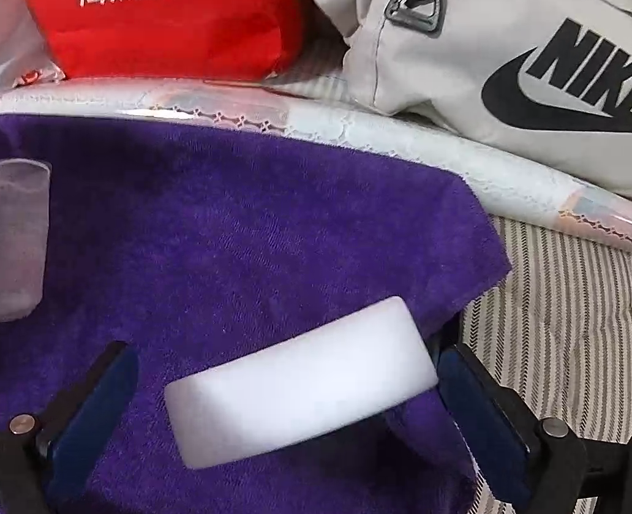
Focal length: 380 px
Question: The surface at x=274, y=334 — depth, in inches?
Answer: 6.6 inches

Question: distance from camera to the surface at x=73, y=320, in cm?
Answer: 16.2 centimetres

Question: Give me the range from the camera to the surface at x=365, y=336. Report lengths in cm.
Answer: 10.5 centimetres

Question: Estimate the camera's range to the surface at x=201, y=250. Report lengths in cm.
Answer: 18.7 centimetres

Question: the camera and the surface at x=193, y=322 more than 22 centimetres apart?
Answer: no

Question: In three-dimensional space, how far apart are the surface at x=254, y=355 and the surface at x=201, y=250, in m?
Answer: 0.095 metres

